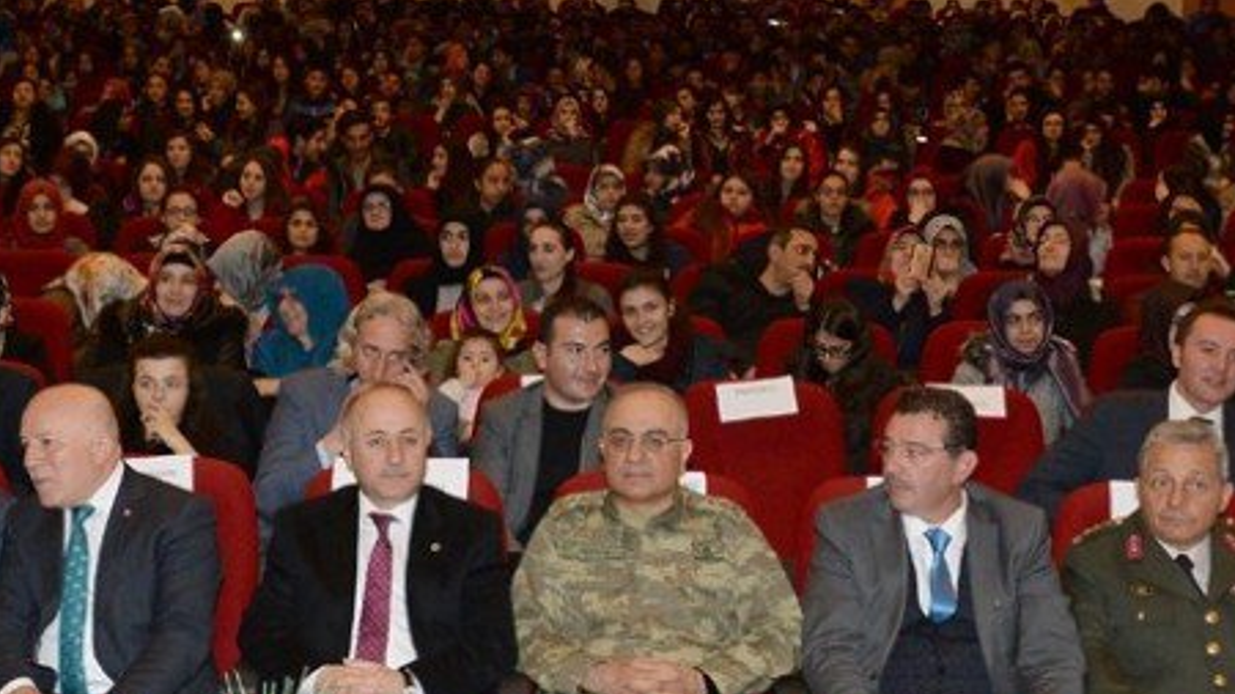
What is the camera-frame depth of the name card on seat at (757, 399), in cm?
576.6
